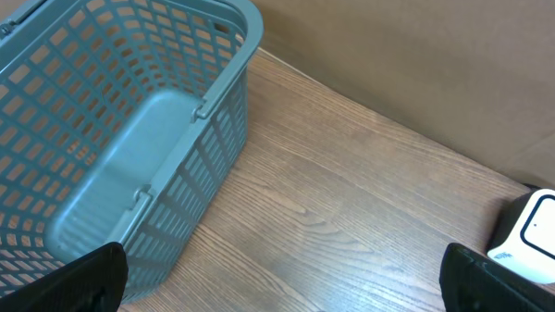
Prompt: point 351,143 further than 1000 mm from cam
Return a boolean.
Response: false

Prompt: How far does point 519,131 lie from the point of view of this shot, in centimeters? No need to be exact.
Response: In this image, the depth of point 519,131 is roughly 48 cm.

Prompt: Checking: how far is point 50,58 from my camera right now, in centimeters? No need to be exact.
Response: Point 50,58 is at a depth of 41 cm.

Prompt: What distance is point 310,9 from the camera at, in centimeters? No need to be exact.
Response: From the lens, point 310,9 is about 55 cm away.

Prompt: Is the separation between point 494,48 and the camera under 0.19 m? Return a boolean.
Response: false

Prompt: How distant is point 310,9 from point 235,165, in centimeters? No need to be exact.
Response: Going straight from point 235,165 to point 310,9 covers 32 cm.

